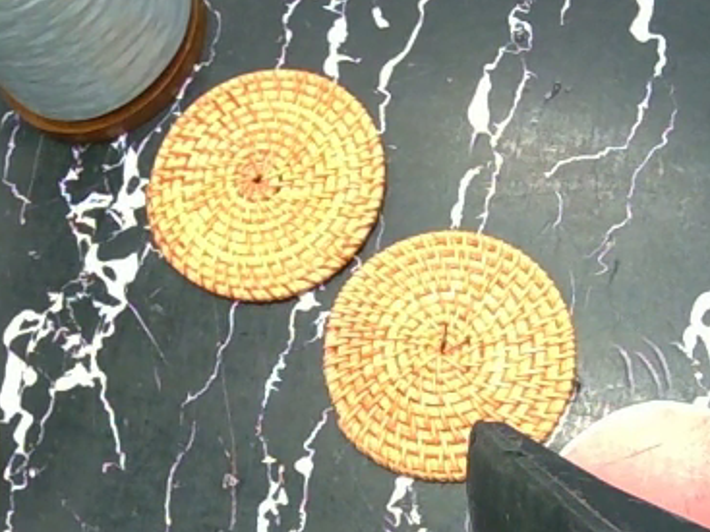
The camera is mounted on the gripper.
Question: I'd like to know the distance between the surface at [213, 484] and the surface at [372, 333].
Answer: About 9.0 cm.

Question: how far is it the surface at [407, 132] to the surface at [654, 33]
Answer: About 10.6 cm.

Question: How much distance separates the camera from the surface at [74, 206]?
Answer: About 38.9 cm.

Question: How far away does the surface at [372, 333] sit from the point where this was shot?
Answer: About 33.8 cm.

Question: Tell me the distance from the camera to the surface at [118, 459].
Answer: About 34.7 cm.

